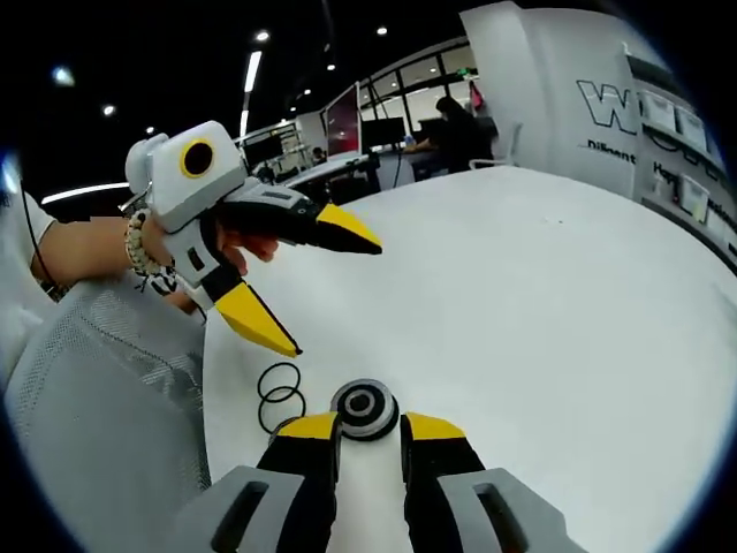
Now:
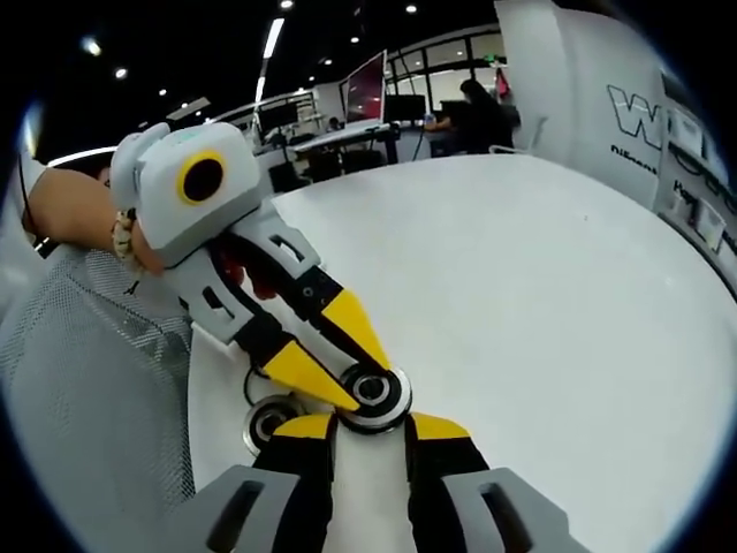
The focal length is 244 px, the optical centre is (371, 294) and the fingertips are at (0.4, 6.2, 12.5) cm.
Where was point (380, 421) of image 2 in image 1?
[370, 429]
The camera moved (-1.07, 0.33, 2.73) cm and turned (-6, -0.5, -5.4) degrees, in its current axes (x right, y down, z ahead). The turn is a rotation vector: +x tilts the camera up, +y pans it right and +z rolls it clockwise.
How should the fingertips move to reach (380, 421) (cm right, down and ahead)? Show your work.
Match in image 1: (370, 429)
Lens distortion: too large to triangulate
Depth by eye ≈ 10.9 cm
Right of the camera ≈ 0.5 cm
Down from the camera ≈ 6.3 cm
Offset = (right, down, depth) − fingertips = (0.5, 6.3, 10.9) − (0.4, 6.2, 12.5) = (0.1, 0.1, -1.6) cm
Between the fingers? yes
